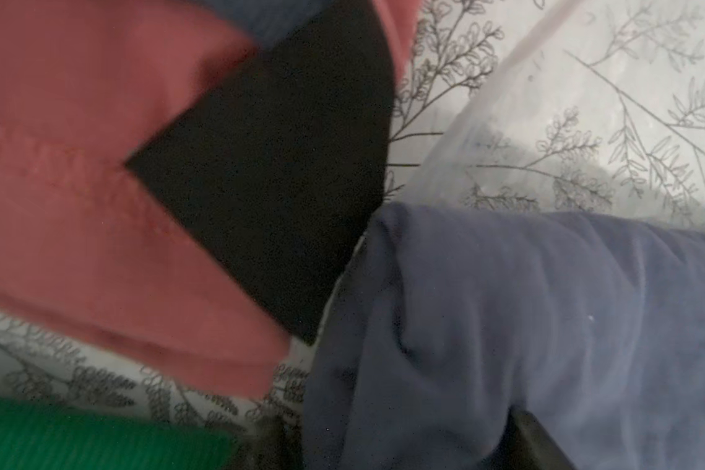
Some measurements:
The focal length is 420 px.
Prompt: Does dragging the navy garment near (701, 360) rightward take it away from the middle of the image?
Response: Yes

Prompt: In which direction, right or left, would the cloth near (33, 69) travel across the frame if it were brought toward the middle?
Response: Right

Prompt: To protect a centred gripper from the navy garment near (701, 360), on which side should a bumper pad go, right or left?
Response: Right

